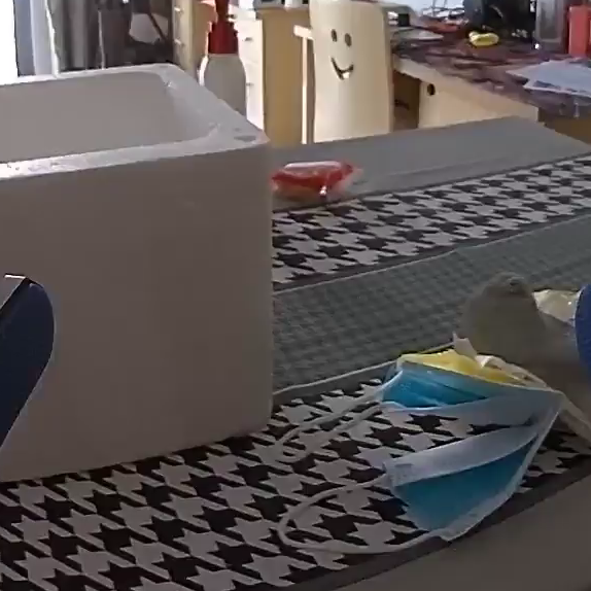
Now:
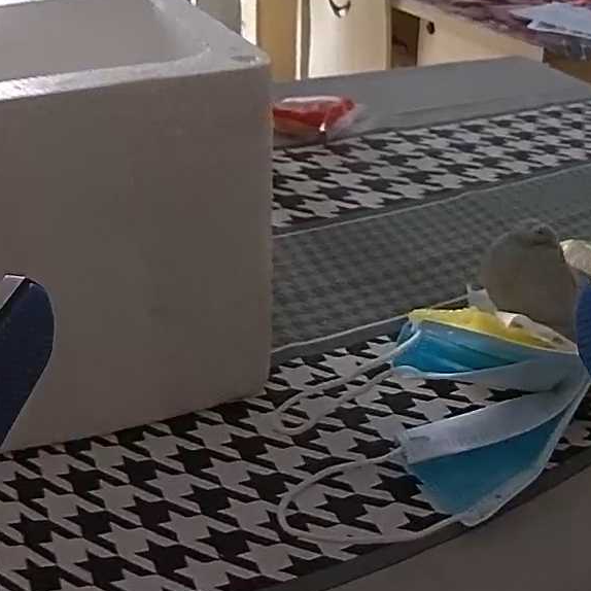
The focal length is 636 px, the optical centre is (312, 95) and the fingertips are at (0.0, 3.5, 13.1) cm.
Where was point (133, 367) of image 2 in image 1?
[150, 401]
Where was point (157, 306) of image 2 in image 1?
[170, 347]
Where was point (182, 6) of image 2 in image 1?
[192, 87]
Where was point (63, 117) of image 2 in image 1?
[89, 189]
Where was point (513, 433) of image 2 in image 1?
[487, 460]
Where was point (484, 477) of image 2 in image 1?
[460, 498]
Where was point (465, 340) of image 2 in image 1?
[444, 379]
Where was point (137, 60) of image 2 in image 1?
[153, 140]
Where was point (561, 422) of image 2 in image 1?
[530, 451]
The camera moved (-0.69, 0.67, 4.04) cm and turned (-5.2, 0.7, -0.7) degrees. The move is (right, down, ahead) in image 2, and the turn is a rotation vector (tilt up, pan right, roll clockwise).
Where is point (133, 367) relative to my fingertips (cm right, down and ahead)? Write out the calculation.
Match in image 1: (150, 401)
Lens distortion: too large to triangulate
Depth by eye ≈ 23.8 cm
Right of the camera ≈ -7.4 cm
Down from the camera ≈ 11.2 cm
Offset = (right, down, depth) - fingertips = (-7.4, 11.2, 23.8) - (0.0, 3.5, 13.1) = (-7.4, 7.7, 10.7) cm
Would closing now pinch that exact spot? no
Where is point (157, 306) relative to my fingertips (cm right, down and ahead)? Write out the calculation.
Match in image 1: (170, 347)
Lens distortion: too large to triangulate
Depth by eye ≈ 23.4 cm
Right of the camera ≈ -6.1 cm
Down from the camera ≈ 8.2 cm
Offset = (right, down, depth) - fingertips = (-6.1, 8.2, 23.4) - (0.0, 3.5, 13.1) = (-6.1, 4.7, 10.3) cm
Would closing now pinch that exact spot? no
